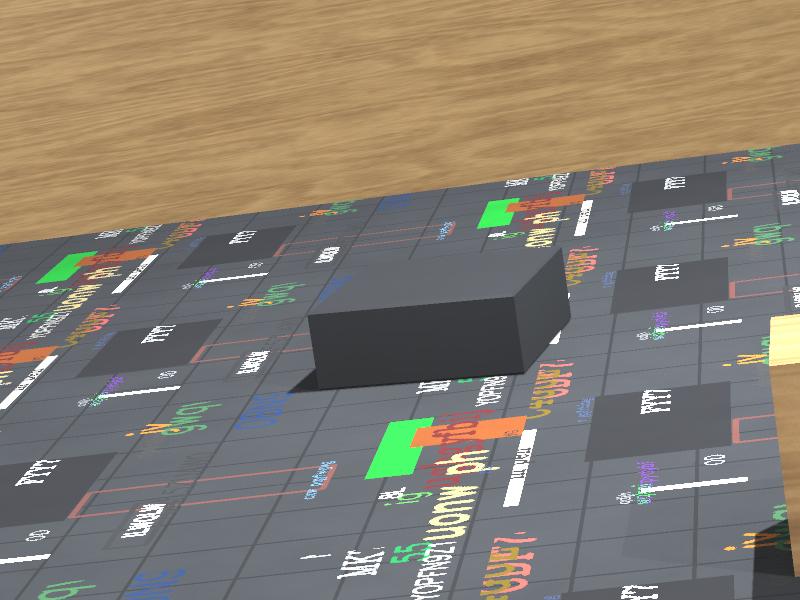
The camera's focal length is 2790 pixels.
The camera sees the box at (440, 318) at a depth of 0.86 metres.
The estimated depth of point (317, 301) from the camera is 1.02 metres.
Of point (237, 96) and point (386, 330), the camera is closer to point (386, 330).
Between point (783, 338) and point (374, 384), the one that comes first in depth is point (783, 338).
In the real scene, point (317, 301) and the box at (440, 318) are separated by 0.17 metres, point to point.
Point (164, 518) lies at roughly 0.76 metres from the camera.
Looking through the camera, point (646, 321) is about 0.91 metres away.
